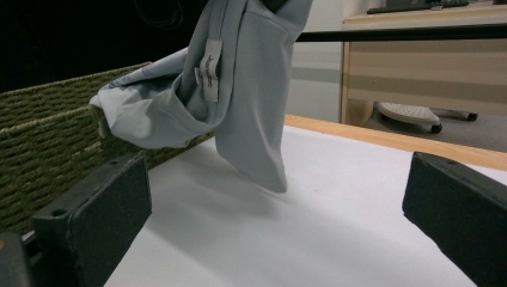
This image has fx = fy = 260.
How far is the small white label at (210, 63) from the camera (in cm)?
22.0
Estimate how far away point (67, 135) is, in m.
0.31
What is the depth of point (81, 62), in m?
1.09
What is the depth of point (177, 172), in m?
0.38
